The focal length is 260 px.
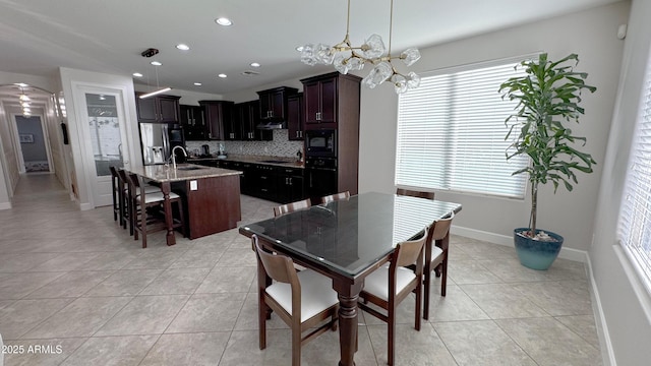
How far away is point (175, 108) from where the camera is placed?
6363 mm

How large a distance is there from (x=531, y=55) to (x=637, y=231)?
2.24m

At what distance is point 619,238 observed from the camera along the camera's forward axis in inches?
71.1

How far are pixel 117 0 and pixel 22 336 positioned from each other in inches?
112

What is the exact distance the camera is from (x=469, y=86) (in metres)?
3.41

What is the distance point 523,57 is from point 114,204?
6.26m

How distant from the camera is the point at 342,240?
155 cm

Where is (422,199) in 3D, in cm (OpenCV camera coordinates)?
(101, 17, 269)

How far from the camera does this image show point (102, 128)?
5.20m

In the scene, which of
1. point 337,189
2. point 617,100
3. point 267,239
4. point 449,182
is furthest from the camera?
point 337,189

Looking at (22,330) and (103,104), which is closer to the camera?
(22,330)

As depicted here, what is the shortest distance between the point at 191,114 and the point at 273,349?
6671 millimetres

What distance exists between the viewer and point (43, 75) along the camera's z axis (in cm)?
523

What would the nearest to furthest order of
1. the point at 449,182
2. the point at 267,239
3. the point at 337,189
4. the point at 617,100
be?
the point at 267,239 < the point at 617,100 < the point at 449,182 < the point at 337,189

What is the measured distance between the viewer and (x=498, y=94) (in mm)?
3191

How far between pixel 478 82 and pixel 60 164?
10.2 m

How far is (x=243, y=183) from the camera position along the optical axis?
632 cm

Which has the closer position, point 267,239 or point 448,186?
point 267,239

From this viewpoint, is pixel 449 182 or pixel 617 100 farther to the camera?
pixel 449 182

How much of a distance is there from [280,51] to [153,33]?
5.22 feet

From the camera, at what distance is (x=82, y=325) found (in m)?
1.89

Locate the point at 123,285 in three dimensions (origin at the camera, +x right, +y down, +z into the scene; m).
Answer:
(-1.89, 0.96, 2.42)

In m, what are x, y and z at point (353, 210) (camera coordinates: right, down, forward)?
(0.24, 0.24, 2.21)
